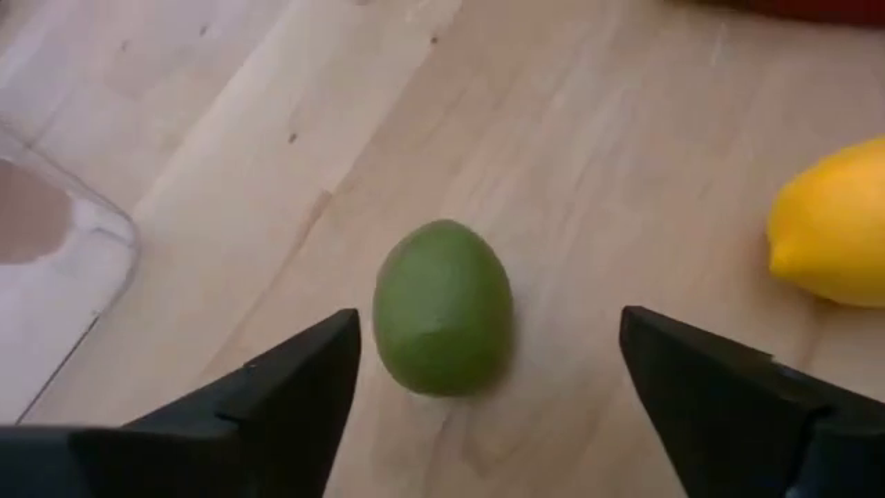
Which side of the image centre is crowded by the lemon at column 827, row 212, right or left?
Options: right | left
Answer: right
In a mirrored copy of this image, which would be further left, the lemon or the green lime?
Options: the lemon | the green lime
Answer: the lemon
If a printer prints this photo starting from its bottom edge, which of the lemon or the green lime gets printed first?
Options: the lemon | the green lime
Answer: the green lime
In pixel coordinates where y counts downward from the top row, which of the lemon or the green lime has the larger y value?
Options: the green lime | the lemon
Answer: the green lime
